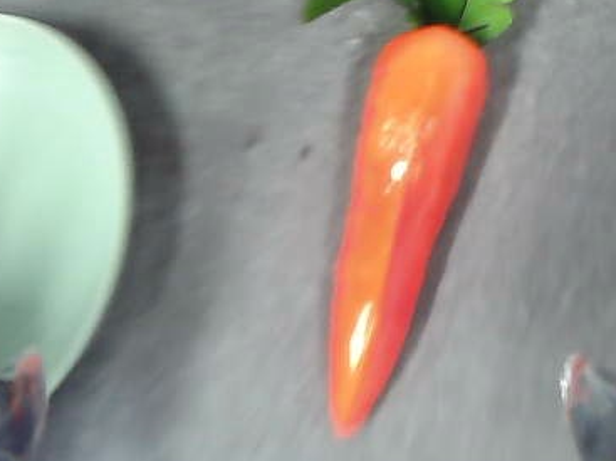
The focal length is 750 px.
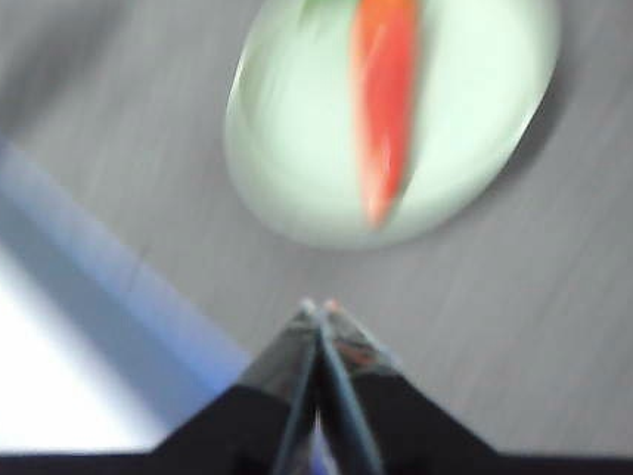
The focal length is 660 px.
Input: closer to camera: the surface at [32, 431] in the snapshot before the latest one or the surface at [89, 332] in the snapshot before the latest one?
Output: surface at [32, 431] in the snapshot before the latest one
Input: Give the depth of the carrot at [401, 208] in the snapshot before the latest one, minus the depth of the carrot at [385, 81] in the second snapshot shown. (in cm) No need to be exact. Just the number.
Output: -15
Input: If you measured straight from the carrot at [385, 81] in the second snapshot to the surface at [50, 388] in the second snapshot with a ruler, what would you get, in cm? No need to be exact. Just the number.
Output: 27
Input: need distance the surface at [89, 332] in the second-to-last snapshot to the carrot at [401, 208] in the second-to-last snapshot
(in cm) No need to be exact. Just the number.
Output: 13
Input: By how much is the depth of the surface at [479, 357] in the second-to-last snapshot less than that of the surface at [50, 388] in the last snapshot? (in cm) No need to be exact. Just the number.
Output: 15
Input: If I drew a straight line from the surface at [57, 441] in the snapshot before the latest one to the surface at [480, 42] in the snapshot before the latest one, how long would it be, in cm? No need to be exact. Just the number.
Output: 22
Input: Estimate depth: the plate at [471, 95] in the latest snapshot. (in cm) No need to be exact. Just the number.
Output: 41
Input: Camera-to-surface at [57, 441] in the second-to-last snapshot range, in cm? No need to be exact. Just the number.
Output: 30
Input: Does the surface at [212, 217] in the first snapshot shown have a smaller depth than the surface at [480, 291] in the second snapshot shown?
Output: yes
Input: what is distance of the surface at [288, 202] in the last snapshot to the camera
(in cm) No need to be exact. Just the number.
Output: 42
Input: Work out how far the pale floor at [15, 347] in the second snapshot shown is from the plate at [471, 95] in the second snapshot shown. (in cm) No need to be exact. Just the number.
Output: 33
